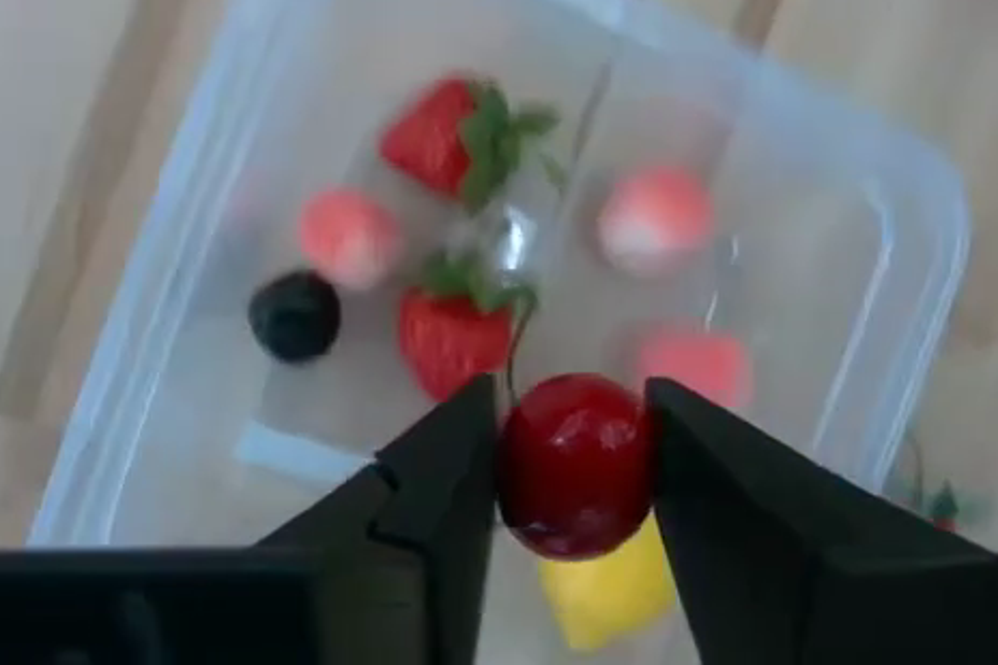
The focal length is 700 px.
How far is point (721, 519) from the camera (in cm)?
7.5
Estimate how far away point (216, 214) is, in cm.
19.9
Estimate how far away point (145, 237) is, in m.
0.196
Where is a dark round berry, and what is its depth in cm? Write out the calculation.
Pixel: (295, 306)
Opposite edges: (256, 338), (339, 297)
Span in the image = √((339 - 256)² + (338 - 297)²) = 93 px
Real span ≈ 2.4 cm
Distance = focal length × real span / span in the image = 700 × 2.4 / 93 = 18.1 cm
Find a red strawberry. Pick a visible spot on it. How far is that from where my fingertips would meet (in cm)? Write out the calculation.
Where the fingertips would meet: pixel (574, 406), depth ≈ 11.0 cm
Red strawberry: pixel (452, 338), depth ≈ 18.1 cm
Ahead = object depth - fingertip depth = 18.1 - 11.0 = 7.1 cm
Right of the fingertips ≈ -2.5 cm
Down from the fingertips ≈ -0.5 cm
Distance = √(ahead² + right² + down²) = √(7.1² + (-2.5)² + (-0.5)²) = 7.5 cm
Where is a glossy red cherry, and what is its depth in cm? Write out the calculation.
Pixel: (577, 446)
Opposite edges: (575, 375), (575, 558)
Span in the image = 558 - 375 = 183 px
Real span ≈ 2.4 cm
Distance = focal length × real span / span in the image = 700 × 2.4 / 183 = 9.2 cm
